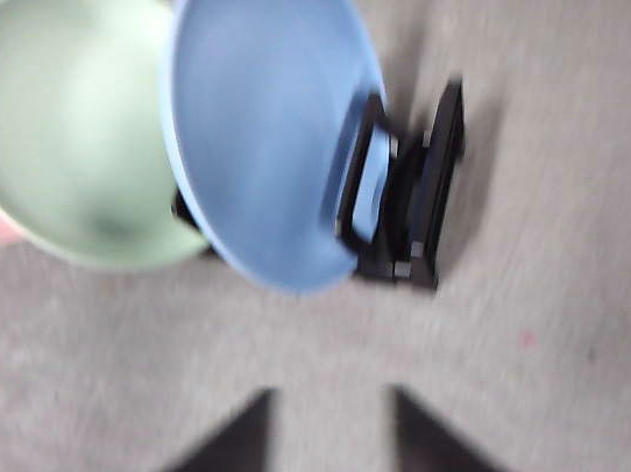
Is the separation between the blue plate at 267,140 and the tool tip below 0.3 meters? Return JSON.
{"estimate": true}
